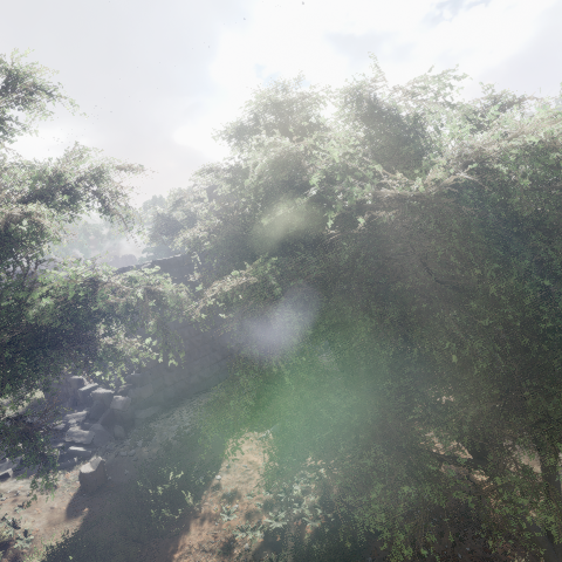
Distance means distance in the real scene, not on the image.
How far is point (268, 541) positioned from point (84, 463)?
5713mm

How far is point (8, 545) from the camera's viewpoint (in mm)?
7495

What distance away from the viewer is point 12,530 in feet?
25.1

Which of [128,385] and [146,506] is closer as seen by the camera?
[146,506]

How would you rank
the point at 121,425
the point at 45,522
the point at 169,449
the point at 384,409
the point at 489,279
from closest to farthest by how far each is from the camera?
1. the point at 489,279
2. the point at 384,409
3. the point at 45,522
4. the point at 169,449
5. the point at 121,425

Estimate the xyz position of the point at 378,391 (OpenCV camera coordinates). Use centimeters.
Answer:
(138, 155, 535)

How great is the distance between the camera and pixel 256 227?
7.84m

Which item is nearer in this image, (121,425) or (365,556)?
(365,556)

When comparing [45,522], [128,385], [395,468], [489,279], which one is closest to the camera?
[489,279]

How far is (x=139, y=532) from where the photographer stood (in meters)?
7.52

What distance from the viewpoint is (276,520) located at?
7264 mm

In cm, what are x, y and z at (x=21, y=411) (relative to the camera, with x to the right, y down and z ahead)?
(-932, 467, 1366)

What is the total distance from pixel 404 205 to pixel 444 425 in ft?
9.02

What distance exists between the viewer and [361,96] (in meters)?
4.51

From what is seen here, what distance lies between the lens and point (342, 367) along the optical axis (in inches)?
256

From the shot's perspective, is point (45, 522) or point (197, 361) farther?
point (197, 361)

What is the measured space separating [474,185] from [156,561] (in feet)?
26.8

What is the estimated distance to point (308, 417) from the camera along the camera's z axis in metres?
4.69

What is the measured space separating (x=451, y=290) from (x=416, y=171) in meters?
1.59

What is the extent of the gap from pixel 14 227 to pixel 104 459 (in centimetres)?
781

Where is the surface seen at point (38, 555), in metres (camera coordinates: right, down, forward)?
(-4.27, 4.81, 6.77)

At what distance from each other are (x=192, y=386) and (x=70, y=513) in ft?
17.2

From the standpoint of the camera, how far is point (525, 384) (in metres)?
4.29
